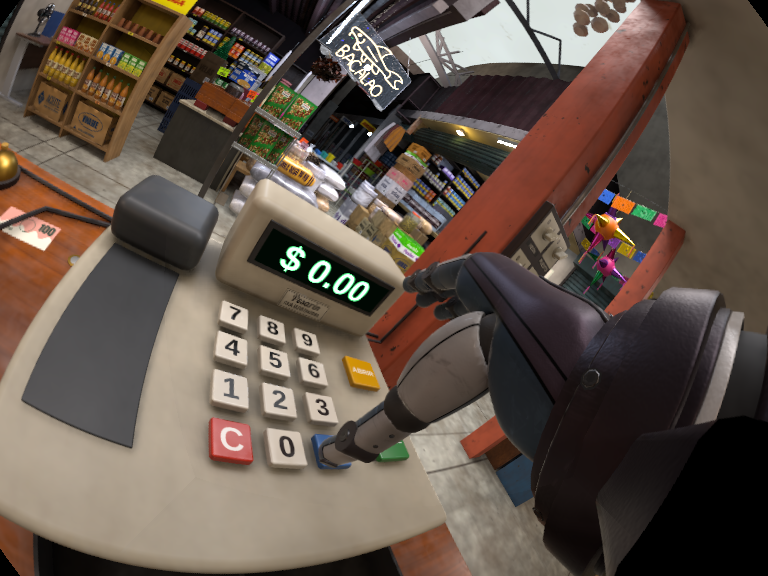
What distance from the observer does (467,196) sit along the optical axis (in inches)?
249.42

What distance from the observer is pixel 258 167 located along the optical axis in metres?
2.428

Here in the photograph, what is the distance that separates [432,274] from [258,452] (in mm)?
169

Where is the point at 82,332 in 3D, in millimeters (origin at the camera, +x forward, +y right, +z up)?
(108, -205, -30)

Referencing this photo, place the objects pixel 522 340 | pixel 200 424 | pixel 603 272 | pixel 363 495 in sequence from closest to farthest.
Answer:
1. pixel 522 340
2. pixel 200 424
3. pixel 363 495
4. pixel 603 272

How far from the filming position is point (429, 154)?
497.1 cm

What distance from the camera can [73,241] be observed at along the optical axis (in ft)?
0.783

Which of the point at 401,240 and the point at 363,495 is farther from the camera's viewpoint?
the point at 401,240

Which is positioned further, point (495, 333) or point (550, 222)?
point (550, 222)

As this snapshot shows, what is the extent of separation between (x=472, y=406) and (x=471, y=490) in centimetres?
133.1

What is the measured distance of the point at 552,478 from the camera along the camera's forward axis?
3.4 cm

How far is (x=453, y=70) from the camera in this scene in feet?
29.241

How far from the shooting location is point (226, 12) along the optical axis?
259.6 centimetres

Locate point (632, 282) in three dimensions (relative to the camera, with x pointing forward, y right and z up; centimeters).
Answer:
(159.4, 196.1, 4.3)

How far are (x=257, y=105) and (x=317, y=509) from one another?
2.449 meters

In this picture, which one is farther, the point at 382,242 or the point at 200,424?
the point at 382,242

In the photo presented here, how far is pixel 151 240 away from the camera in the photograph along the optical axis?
0.196m

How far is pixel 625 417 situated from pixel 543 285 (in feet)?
0.176

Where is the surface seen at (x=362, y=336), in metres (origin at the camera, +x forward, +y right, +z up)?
(0.404, -0.031, -0.071)

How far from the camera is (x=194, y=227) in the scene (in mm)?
221

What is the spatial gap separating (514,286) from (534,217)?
0.582 meters

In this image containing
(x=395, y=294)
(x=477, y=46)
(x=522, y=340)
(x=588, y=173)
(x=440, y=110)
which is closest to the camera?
(x=522, y=340)

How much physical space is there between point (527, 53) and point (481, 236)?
12.839 m
